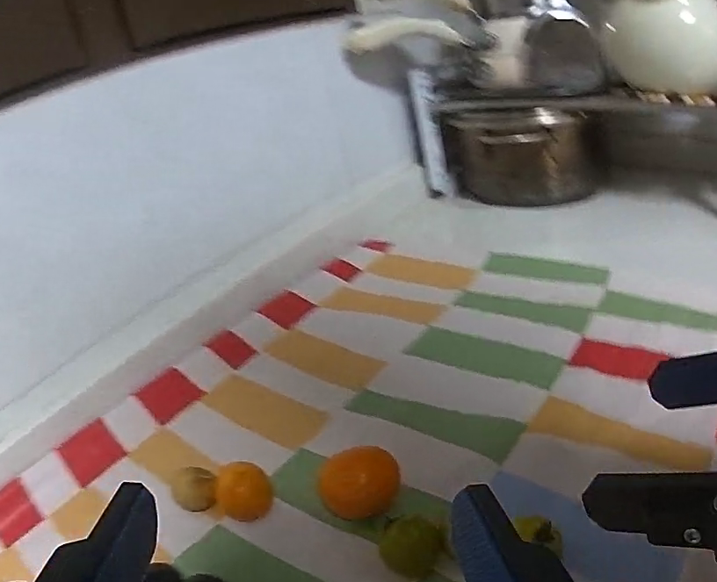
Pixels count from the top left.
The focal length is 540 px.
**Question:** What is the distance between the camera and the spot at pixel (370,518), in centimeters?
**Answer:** 25.5

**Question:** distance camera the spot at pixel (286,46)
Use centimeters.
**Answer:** 48.2

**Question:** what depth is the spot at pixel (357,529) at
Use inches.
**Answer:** 9.8

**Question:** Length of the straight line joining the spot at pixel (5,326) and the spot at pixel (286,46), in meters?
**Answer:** 0.355

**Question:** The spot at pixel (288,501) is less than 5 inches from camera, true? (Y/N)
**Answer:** N

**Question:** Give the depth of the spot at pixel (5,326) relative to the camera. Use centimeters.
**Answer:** 30.6

